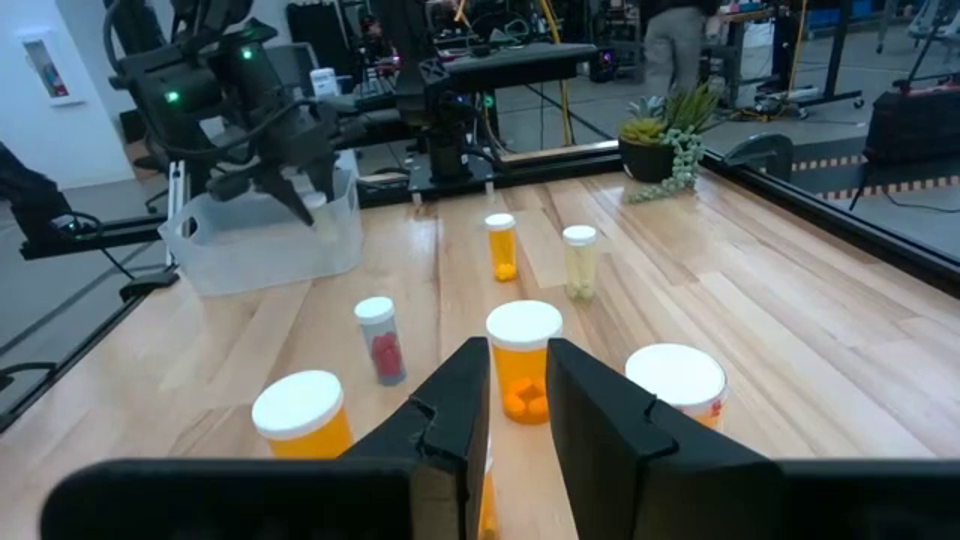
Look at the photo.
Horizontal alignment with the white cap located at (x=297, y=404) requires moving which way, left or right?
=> To center on the white cap located at (x=297, y=404), the arm must translate left.
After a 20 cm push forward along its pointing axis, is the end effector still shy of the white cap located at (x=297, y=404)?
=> No
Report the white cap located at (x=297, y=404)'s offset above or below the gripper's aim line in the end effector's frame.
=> The up/down move of the end effector in its own frame that lines it up with the white cap located at (x=297, y=404) is 9.4 cm down.
